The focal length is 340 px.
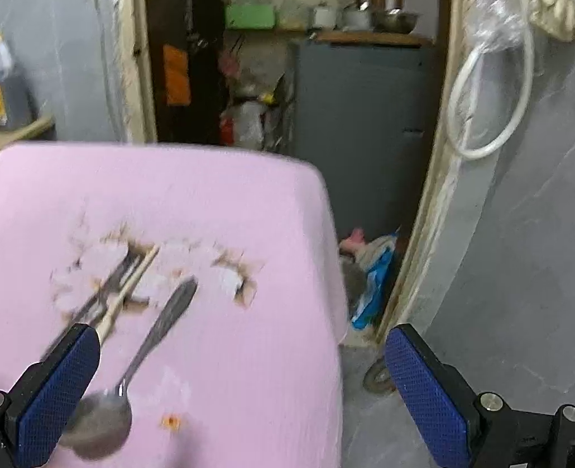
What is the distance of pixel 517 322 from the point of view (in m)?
0.551

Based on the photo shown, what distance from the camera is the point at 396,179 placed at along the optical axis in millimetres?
1152

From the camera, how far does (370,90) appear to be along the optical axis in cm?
97.2

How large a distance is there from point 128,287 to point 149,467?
0.509 feet

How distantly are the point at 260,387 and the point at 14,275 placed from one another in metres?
0.254

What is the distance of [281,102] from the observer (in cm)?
157.8

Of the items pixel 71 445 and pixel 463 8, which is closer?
pixel 71 445

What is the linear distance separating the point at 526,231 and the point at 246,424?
0.635 meters

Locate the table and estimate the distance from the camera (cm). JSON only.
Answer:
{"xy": [259, 344], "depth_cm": 22.3}

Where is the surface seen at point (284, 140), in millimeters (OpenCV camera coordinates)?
(-6, -423, 1518)

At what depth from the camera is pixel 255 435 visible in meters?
0.168

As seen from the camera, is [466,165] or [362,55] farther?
[362,55]

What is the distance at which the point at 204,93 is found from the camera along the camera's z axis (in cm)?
140.6

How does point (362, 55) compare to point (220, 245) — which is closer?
point (220, 245)

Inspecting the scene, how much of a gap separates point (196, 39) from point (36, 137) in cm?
90.0

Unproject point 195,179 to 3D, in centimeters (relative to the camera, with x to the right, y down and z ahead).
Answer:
(-10.8, -6.5, 39.5)

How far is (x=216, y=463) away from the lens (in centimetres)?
14.9

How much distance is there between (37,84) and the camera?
1.992 ft
